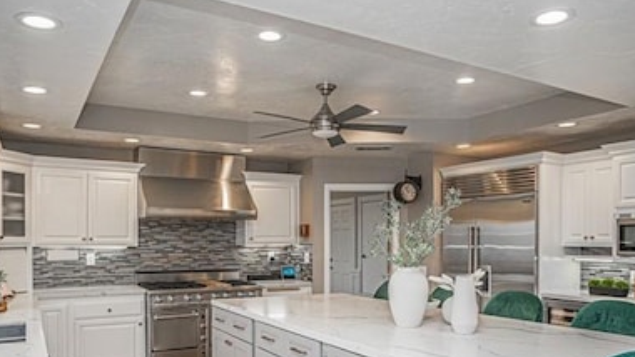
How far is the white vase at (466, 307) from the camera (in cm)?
278.3
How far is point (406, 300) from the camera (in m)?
2.988
